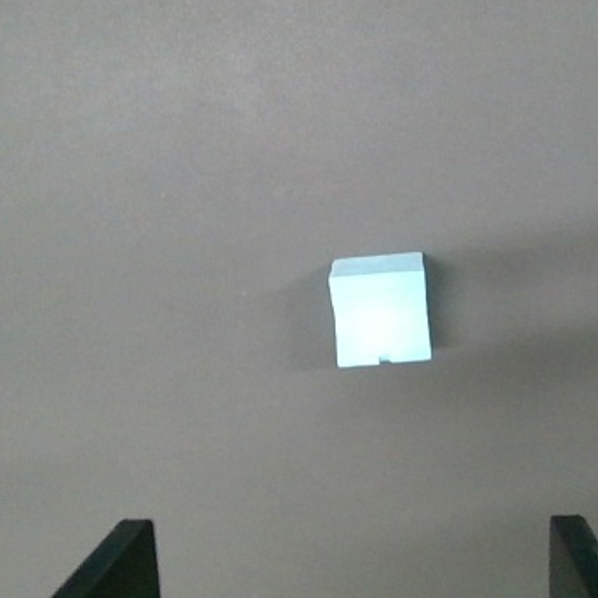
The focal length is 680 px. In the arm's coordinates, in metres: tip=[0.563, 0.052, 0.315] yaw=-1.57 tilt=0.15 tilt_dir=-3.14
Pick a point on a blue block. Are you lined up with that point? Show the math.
Blue block: pixel (379, 291)
Going straight down, the gripper lands at: (381, 308)
Gap right in the image ≈ -0.001 m
Gap up in the image ≈ 0.011 m
Image right, in the arm's axes = (cos(yaw), sin(yaw)) = (cos(-1.57), sin(-1.57)) = (0.001, -1.000)
Image up, in the arm's axes = (-sin(yaw), cos(yaw)) = (1.000, 0.001)
Move = gap right × image right + gap up × image up = -0.001 × (0.001, -1.000) + 0.011 × (1.000, 0.001) = (0.011, 0.001) m
New position = tip + move = (0.563, 0.052) + (0.011, 0.001) = (0.574, 0.053) m
Length of the move = √(0.011² + 0.001²) = 0.011 m
Lined up (within 0.02 m)? 0.011 < 0.02, so yes
